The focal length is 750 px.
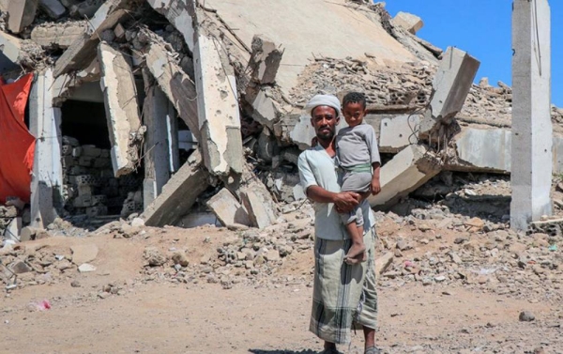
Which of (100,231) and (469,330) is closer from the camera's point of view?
(469,330)

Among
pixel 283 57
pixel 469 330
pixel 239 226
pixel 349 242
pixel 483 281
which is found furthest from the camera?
pixel 283 57

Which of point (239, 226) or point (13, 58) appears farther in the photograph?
point (13, 58)

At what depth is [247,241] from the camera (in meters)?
8.22

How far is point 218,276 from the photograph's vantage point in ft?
24.9

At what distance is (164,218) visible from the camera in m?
10.2

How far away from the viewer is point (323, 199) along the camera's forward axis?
3.95 m

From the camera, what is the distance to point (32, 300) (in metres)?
7.32

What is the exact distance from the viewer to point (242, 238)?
8359mm

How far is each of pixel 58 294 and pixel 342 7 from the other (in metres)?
9.54

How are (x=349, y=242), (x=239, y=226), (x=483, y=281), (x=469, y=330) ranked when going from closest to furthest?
(x=349, y=242) → (x=469, y=330) → (x=483, y=281) → (x=239, y=226)

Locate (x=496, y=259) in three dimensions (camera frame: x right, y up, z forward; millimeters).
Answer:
(2004, -768, 6984)

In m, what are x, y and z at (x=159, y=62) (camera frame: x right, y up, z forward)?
(-1.72, 1.61, 10.53)

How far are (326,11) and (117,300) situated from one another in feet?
28.4

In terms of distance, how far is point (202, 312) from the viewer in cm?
618

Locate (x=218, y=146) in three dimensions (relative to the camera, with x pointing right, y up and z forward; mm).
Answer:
(-787, 373, 9328)

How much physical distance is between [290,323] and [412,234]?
8.66 feet

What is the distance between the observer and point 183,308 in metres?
6.41

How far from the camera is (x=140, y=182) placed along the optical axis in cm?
1399

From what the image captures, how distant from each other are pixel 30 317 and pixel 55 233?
5.14 meters

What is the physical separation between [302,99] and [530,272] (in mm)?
4225

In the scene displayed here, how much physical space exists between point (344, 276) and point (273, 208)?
17.2ft

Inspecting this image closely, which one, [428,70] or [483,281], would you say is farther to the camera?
[428,70]
